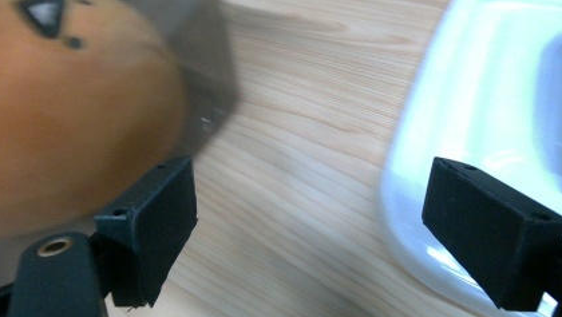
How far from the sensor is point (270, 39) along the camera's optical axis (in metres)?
0.230

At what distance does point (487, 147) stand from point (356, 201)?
7.7 centimetres

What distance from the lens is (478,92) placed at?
6.91 inches

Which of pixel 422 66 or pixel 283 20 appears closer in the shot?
pixel 422 66

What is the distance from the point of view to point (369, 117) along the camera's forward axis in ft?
0.575

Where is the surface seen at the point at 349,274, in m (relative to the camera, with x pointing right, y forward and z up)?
(0.030, 0.127, -0.051)

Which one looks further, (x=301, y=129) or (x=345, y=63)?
(x=345, y=63)

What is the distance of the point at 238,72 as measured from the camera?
211 mm

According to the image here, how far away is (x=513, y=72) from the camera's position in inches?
7.14

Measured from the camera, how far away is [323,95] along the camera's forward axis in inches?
7.46

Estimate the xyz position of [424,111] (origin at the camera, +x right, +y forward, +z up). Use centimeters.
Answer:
(8.5, 17.2, 2.8)

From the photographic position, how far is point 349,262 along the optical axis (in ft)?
0.426

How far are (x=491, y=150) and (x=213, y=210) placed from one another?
150 mm

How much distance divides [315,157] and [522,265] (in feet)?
0.358

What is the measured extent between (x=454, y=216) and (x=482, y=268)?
14mm

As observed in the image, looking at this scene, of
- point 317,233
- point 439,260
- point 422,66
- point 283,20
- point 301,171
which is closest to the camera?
point 439,260

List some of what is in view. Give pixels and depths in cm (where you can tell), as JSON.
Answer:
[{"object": "bin", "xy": [212, 72]}, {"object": "white lid", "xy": [466, 133], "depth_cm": 16.1}]

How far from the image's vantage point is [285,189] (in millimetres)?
154
